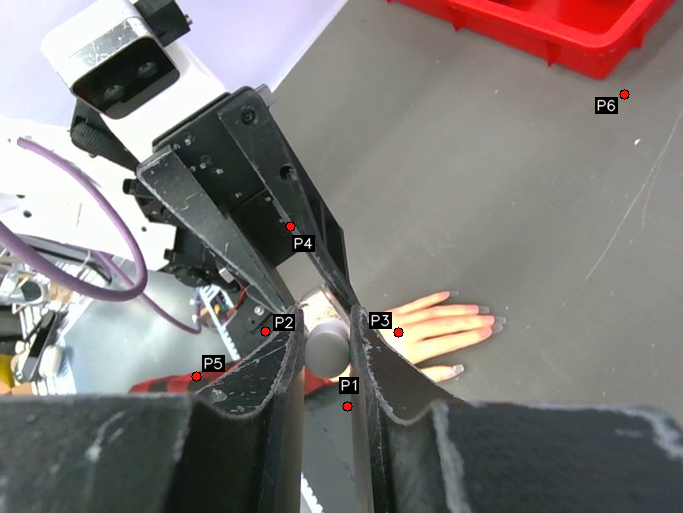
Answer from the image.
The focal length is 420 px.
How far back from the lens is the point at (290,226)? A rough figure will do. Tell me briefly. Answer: The point at (290,226) is at a depth of 8 inches.
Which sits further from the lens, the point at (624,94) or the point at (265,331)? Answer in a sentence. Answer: Looking at the point at (265,331) and the point at (624,94), the one further back is the point at (265,331).
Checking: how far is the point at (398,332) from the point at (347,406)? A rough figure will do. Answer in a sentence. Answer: The vector from the point at (398,332) to the point at (347,406) has a length of 5 inches.
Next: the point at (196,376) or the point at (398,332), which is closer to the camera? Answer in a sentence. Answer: Depth-wise, of the point at (196,376) and the point at (398,332), the nearer is the point at (398,332).
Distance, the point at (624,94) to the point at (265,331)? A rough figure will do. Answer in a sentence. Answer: The straight-line distance between the point at (624,94) and the point at (265,331) is 20 inches.
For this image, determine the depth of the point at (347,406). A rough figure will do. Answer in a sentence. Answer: The range from the camera to the point at (347,406) is 20 inches.
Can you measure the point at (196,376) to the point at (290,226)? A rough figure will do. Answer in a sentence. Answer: Measured in 3D, the distance from the point at (196,376) to the point at (290,226) is 17 inches.
